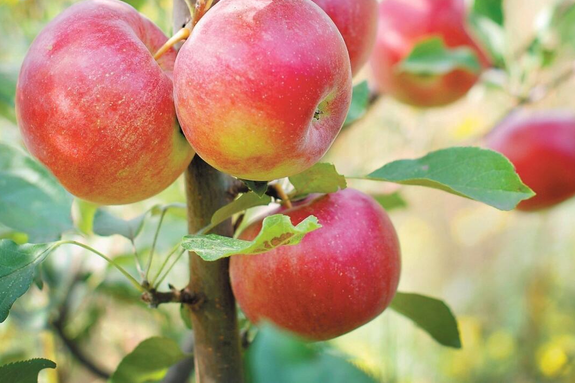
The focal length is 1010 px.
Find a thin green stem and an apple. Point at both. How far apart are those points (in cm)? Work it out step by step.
Thin green stem: pixel (106, 259), depth ≈ 42.3 cm
Apple: pixel (103, 104), depth ≈ 37.8 cm
Difference across the image ≈ 6.5 cm
Depth difference = 42.3 − 37.8 = 4.5 cm
Distance = √(difference across the image² + depth difference²) = √(6.5² + 4.5²) = 7.9 cm
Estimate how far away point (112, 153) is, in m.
0.38
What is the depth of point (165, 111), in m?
0.39
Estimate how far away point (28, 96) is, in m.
0.39
